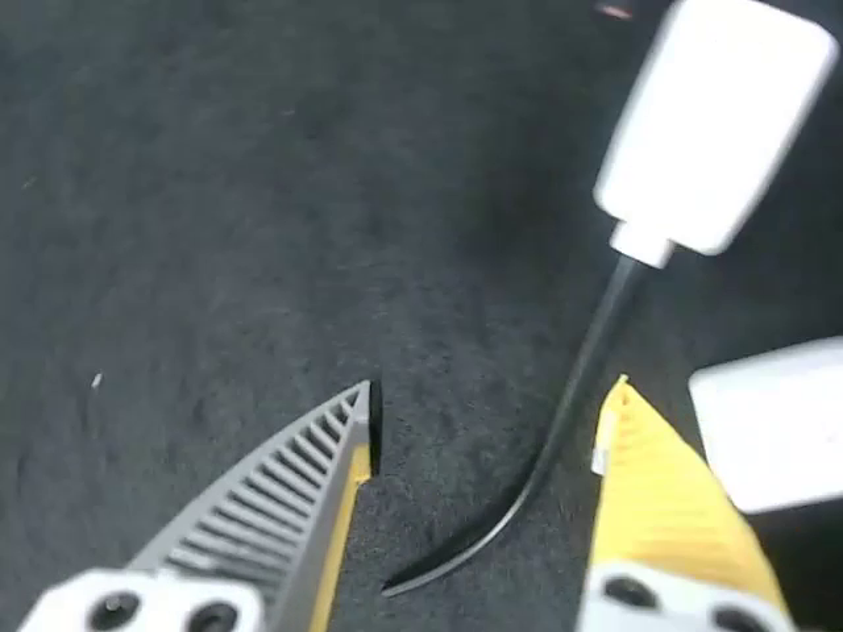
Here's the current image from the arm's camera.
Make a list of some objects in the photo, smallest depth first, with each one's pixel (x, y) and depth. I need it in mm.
- white plastic object: [166, 603], 70 mm
- white plastic object: [723, 91], 124 mm
- white plastic object: [771, 424], 142 mm

